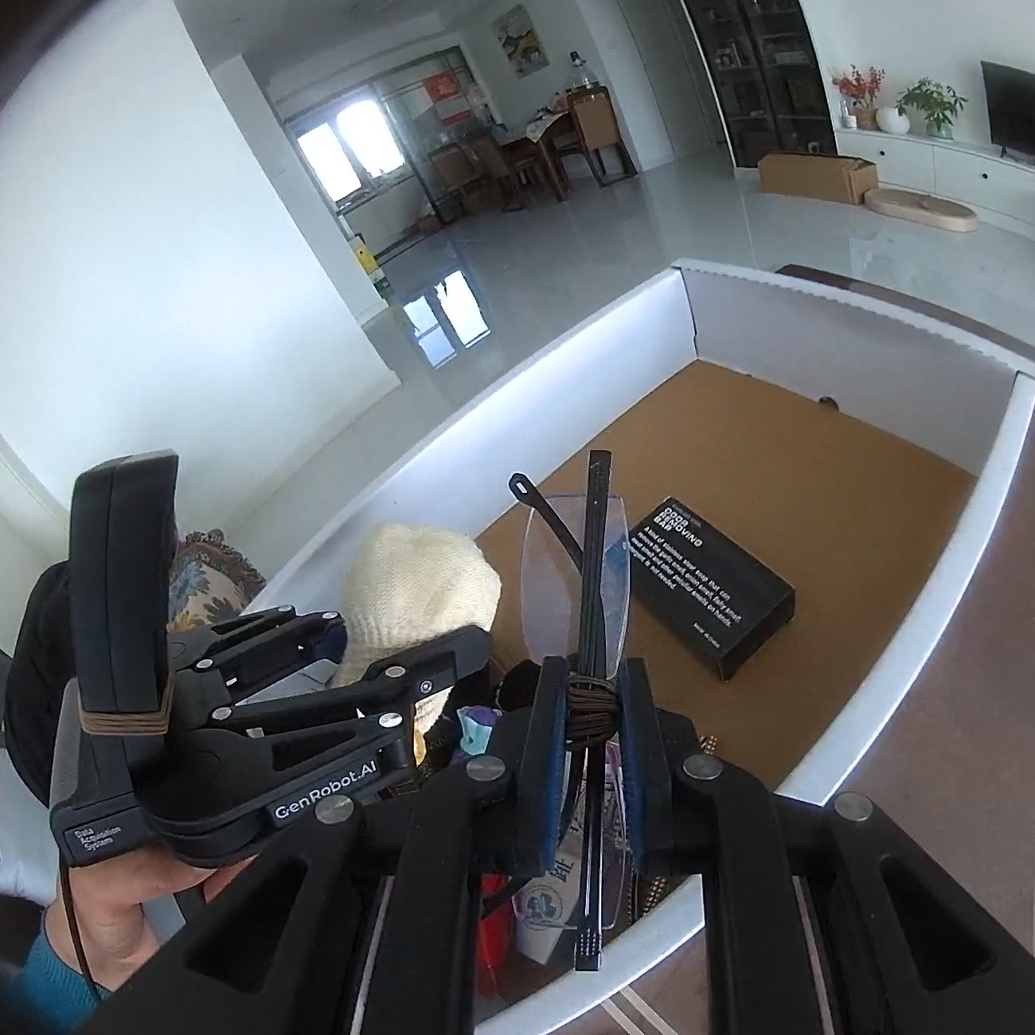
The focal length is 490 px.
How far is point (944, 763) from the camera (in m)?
0.18
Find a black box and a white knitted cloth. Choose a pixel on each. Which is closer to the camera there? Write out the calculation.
Black box: pixel (697, 579), depth ~ 24.8 cm
White knitted cloth: pixel (413, 583), depth ~ 18.3 cm
Depths: 18.3 < 24.8
Answer: white knitted cloth
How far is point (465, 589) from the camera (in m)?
0.19
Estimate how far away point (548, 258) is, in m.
2.38
